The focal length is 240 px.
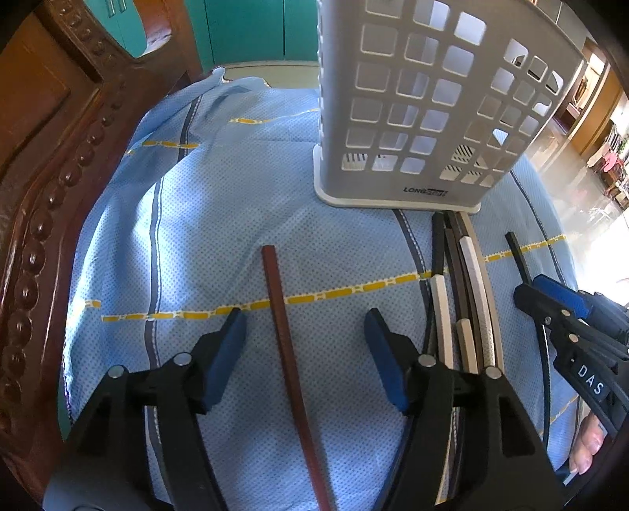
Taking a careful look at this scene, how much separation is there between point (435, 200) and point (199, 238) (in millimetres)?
159

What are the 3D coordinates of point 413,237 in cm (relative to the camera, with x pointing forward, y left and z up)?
(14.5, -7.1, 1.0)

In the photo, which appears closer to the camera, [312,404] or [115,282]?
[312,404]

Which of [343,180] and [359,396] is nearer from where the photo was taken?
[359,396]

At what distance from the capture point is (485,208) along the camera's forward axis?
0.158m

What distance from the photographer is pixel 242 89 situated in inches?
8.13

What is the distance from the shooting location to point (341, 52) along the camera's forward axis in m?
0.067

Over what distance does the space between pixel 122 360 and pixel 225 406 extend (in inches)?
2.68

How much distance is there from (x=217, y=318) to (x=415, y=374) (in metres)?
0.097

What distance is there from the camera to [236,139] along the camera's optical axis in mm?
171

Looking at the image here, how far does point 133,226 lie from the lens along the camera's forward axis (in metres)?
0.144

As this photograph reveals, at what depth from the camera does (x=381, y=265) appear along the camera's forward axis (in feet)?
0.448

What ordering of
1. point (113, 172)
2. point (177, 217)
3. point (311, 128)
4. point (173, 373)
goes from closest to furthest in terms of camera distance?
point (173, 373), point (113, 172), point (177, 217), point (311, 128)

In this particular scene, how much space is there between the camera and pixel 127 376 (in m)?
0.061

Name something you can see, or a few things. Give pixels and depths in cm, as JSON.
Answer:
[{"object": "blue dotted tablecloth", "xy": [236, 204], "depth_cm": 14.8}, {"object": "brown chopstick", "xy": [283, 322], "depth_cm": 11.7}]

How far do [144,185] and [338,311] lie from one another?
173 mm

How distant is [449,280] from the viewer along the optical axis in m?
0.134

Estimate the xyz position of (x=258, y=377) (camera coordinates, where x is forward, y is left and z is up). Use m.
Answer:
(0.107, 0.023, -0.061)
